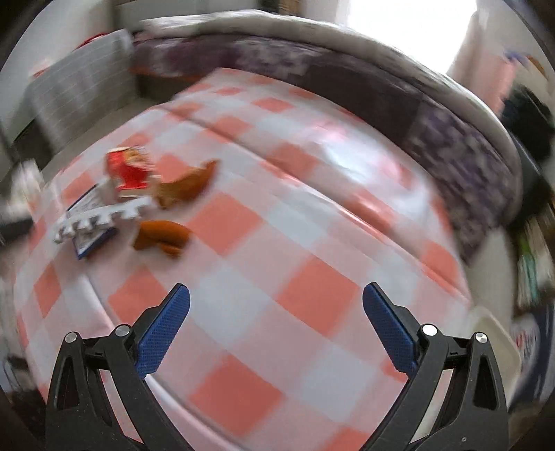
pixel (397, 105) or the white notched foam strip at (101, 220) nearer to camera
the white notched foam strip at (101, 220)
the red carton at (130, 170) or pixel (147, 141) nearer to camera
the red carton at (130, 170)
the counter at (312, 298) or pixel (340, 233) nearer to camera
the counter at (312, 298)
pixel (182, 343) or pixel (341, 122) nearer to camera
pixel (182, 343)
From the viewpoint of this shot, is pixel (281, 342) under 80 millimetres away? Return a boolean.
false
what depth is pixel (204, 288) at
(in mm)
169 millimetres
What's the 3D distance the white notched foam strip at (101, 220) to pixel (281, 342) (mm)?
202 millimetres
